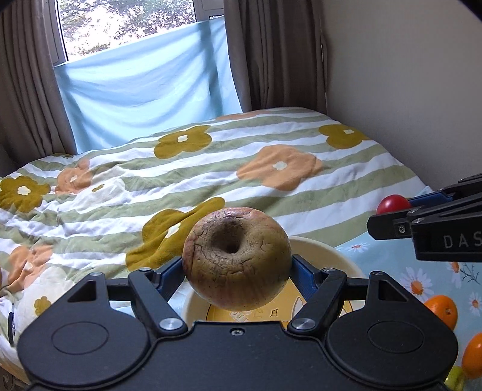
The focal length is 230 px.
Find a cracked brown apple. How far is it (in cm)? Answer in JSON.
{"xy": [236, 253], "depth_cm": 12.1}
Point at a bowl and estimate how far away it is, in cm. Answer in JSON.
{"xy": [283, 307], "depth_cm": 22.3}
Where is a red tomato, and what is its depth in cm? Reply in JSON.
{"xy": [394, 202], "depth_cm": 13.1}
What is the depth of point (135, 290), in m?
0.080
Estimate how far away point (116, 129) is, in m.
1.226
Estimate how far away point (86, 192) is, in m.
0.785
